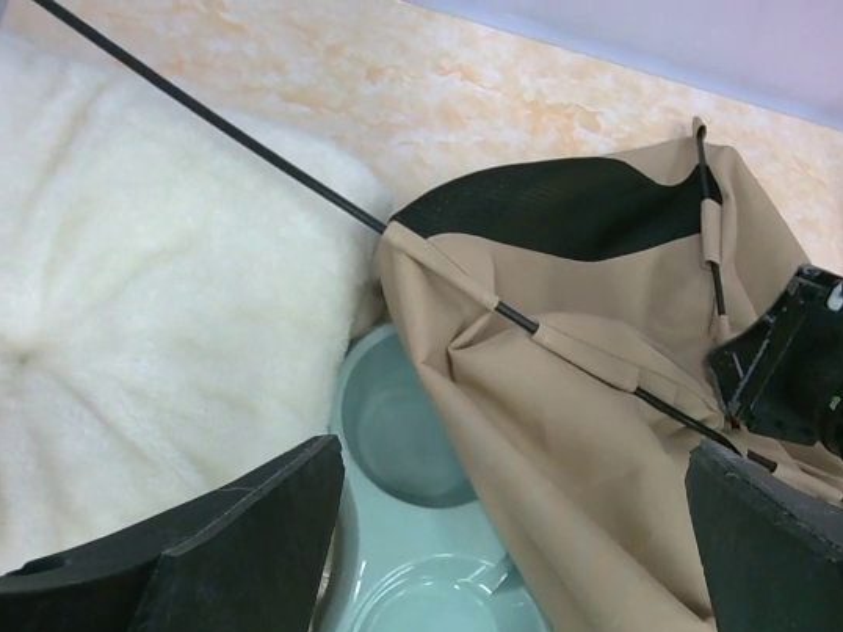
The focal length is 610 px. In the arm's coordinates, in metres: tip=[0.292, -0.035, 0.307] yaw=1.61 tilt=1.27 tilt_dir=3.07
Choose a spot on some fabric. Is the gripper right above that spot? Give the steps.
Fabric: at (179, 286)
Where the gripper would land: (383, 550)
Error right in the image ≈ -0.122 m
Error up in the image ≈ 0.124 m
Image right, in the arm's axes = (cos(yaw), sin(yaw)) = (cos(1.61), sin(1.61)) = (-0.039, 0.999)
Image up, in the arm's axes = (-sin(yaw), cos(yaw)) = (-0.999, -0.039)
Move = error right * image right + error up * image up = -0.122 * (-0.039, 0.999) + 0.124 * (-0.999, -0.039) = (-0.119, -0.127) m
New position = tip + move = (0.292, -0.035) + (-0.119, -0.127) = (0.173, -0.162) m
Distance to move = sqrt((-0.119)^2 + (-0.127)^2) = 0.174 m
Lined up (within 0.02 m)? 0.174 >= 0.02, so no
